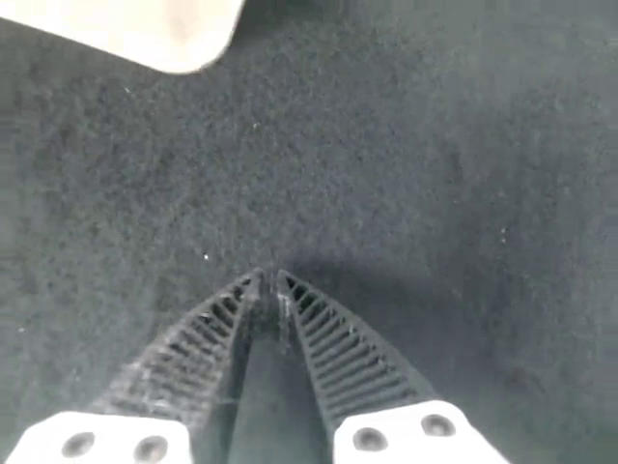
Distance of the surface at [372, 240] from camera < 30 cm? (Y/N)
Y
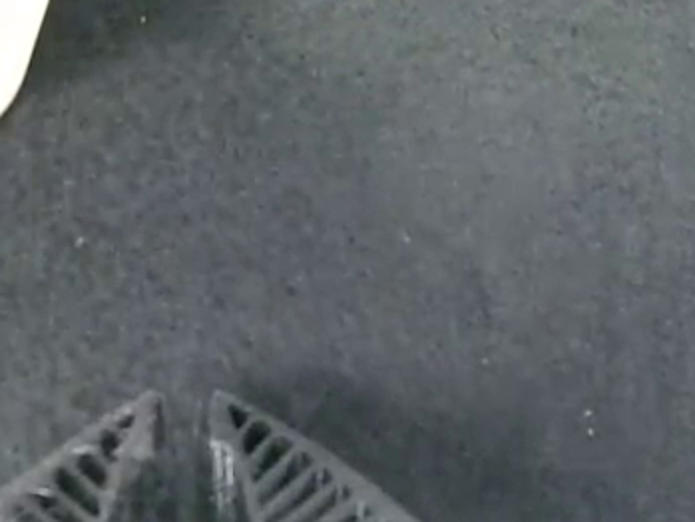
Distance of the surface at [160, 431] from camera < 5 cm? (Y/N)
N
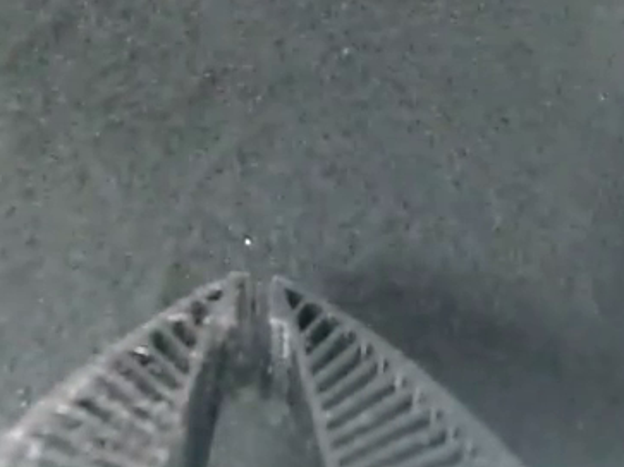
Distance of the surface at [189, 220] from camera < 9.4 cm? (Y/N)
N
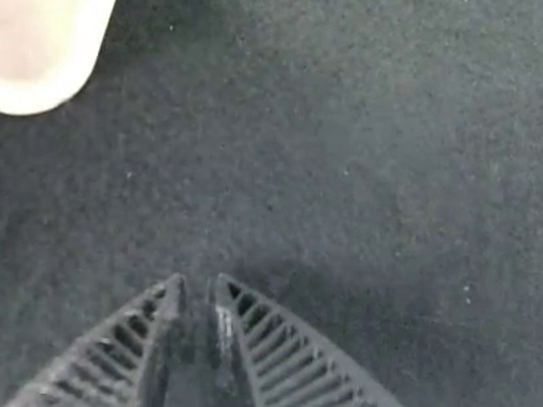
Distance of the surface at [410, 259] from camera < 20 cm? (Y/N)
Y
